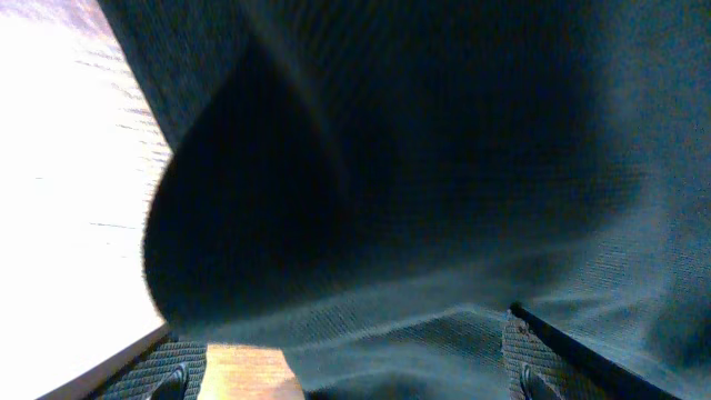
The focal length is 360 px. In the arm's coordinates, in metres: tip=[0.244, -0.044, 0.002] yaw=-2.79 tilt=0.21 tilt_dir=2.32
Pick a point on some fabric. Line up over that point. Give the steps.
Fabric: at (440, 166)
Spot straight below the gripper: (349, 286)
Error right in the picture ≈ 0.020 m
Error up in the picture ≈ 0.042 m
Picture right, in the arm's axes = (cos(yaw), sin(yaw)) = (cos(-2.79), sin(-2.79)) = (-0.939, -0.344)
Picture up, in the arm's axes = (-sin(yaw), cos(yaw)) = (0.344, -0.939)
Move = error right × picture right + error up × picture up = 0.020 × (-0.939, -0.344) + 0.042 × (0.344, -0.939) = (-0.004, -0.046) m
Goal = tip + move = (0.244, -0.044) + (-0.004, -0.046) = (0.240, -0.090) m
Length of the move = √((-0.004)² + (-0.046)²) = 0.046 m
Lined up to begin with (within 0.02 m)? 0.046 ≥ 0.02, so no
